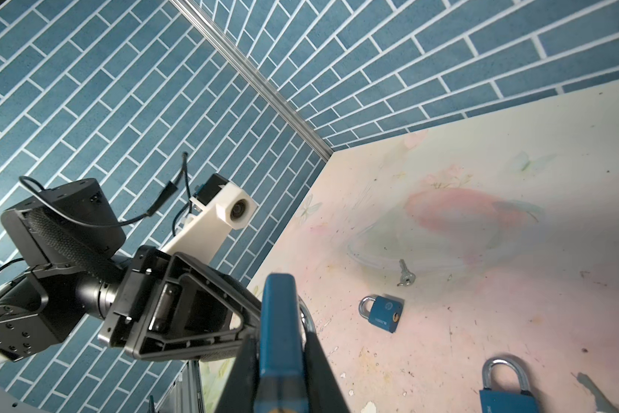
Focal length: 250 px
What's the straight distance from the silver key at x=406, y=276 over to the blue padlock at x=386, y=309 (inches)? 2.1 inches
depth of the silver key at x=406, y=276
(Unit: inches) 13.9 inches
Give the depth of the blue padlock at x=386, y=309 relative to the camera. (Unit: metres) 0.334 metres
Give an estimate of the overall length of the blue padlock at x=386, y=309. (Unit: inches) 2.5 inches
